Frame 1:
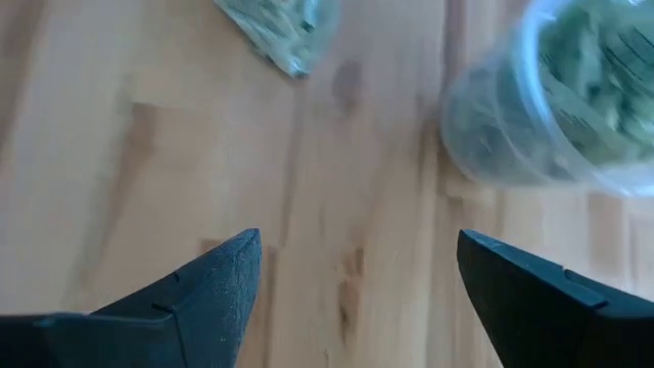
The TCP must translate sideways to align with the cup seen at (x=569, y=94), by 107 mm to the right.
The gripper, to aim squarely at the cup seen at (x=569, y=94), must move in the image up.
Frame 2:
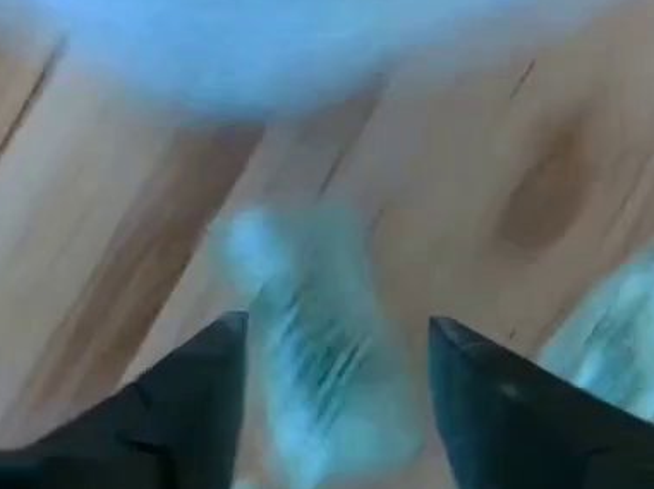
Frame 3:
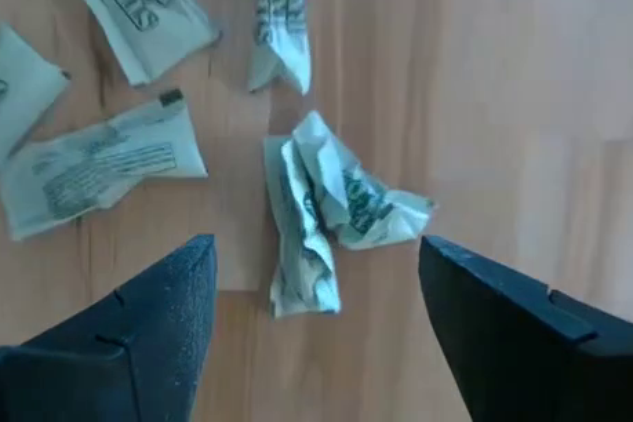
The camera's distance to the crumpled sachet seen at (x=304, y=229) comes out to 129 mm.
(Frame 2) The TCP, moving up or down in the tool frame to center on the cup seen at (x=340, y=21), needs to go 61 mm up.
